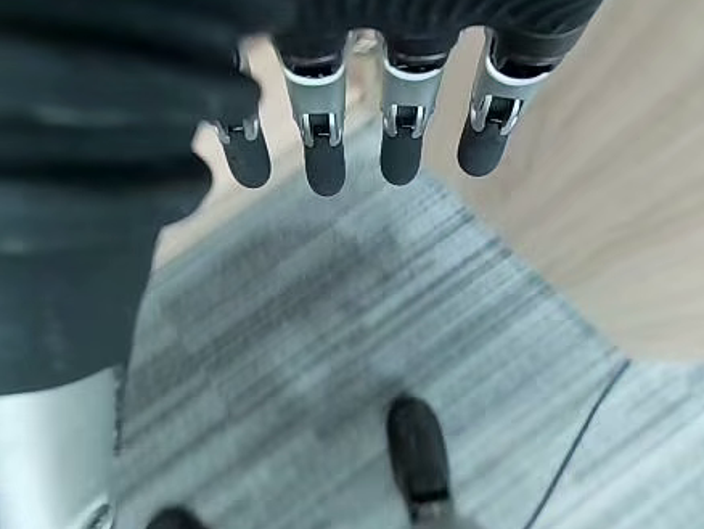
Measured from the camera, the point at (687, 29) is 27 centimetres away.
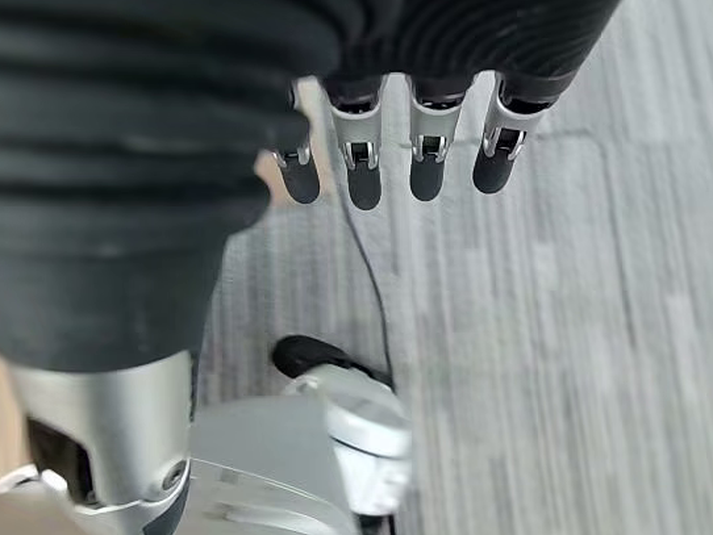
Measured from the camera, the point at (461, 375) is 61 centimetres away.
